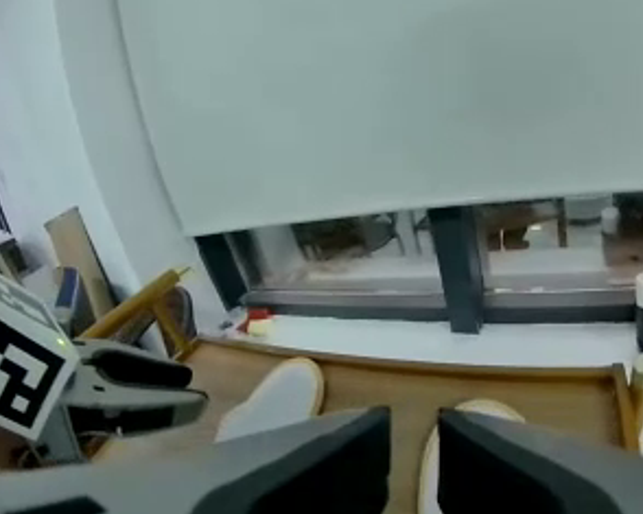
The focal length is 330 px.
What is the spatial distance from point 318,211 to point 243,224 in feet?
0.912

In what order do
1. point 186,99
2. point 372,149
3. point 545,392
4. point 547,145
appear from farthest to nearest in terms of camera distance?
point 186,99 > point 372,149 > point 547,145 > point 545,392

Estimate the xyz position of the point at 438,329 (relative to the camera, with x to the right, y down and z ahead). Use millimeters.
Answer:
(313, 201, 849)

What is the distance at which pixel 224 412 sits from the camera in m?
0.432

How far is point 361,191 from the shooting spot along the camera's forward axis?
2.342ft

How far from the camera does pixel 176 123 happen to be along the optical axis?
965mm

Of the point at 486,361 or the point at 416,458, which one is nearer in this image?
the point at 416,458

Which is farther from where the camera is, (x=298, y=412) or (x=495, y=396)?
(x=298, y=412)

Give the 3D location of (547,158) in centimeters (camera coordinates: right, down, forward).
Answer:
(38.9, -17.7, 47.3)

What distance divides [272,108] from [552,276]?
2.856 feet

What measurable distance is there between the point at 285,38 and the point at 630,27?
0.666 meters

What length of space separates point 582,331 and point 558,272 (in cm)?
22.7

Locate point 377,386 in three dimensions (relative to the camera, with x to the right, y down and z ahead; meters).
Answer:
(0.061, 0.153, 0.372)

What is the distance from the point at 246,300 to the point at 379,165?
2.897ft

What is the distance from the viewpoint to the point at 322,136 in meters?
0.709

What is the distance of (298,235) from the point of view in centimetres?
150.0

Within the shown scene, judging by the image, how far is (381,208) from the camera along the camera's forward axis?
70.7 centimetres

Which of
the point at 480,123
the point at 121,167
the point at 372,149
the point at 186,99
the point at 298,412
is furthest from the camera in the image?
the point at 121,167

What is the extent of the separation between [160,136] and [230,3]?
0.496m

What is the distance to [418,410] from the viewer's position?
31.8 centimetres

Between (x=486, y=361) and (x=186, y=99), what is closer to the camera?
(x=486, y=361)

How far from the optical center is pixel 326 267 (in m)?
1.385

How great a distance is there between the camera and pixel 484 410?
0.264 m
